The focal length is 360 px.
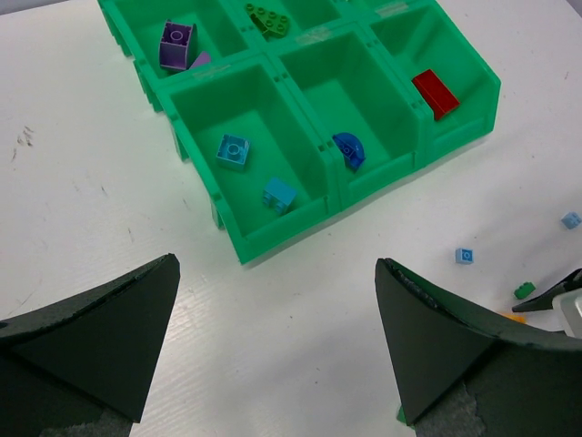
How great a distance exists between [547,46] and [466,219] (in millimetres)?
364

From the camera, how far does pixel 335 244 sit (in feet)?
1.320

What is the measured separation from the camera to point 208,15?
43.1cm

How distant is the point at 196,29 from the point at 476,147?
395mm

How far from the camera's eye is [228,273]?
1.225 ft

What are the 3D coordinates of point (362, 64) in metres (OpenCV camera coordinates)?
(0.085, -0.183, 0.415)

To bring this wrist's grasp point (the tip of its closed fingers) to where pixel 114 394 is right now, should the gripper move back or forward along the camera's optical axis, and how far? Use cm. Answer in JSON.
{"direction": "back", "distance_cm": 5.2}

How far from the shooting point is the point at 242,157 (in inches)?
15.89

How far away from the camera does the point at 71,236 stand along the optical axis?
0.360m

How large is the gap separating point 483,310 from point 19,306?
394 millimetres

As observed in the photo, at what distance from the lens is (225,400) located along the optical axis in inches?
13.21

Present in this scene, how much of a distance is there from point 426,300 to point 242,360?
0.289 metres

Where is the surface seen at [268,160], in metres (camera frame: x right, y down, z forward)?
(-0.025, -0.070, 0.418)

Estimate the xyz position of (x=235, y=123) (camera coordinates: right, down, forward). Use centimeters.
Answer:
(-6.5, -11.7, 42.8)

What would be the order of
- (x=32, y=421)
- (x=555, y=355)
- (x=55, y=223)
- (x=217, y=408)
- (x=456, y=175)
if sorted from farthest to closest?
(x=456, y=175), (x=55, y=223), (x=217, y=408), (x=32, y=421), (x=555, y=355)

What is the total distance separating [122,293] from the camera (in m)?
0.101

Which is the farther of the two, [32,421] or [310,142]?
[310,142]

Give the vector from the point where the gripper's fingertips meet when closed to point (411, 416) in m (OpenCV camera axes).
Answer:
(0.043, 0.042, -0.042)

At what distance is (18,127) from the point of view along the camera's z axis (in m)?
0.386

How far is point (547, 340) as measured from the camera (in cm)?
6.7

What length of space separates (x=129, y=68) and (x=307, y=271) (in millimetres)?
326

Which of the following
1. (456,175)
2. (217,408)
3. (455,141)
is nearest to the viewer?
(217,408)

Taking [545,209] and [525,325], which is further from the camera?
[545,209]

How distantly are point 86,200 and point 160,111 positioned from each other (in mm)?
133

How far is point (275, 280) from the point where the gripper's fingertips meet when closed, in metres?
0.234

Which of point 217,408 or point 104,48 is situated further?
point 104,48

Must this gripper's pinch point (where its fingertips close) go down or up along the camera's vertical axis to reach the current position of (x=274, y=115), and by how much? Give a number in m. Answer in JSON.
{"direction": "up", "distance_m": 0.135}
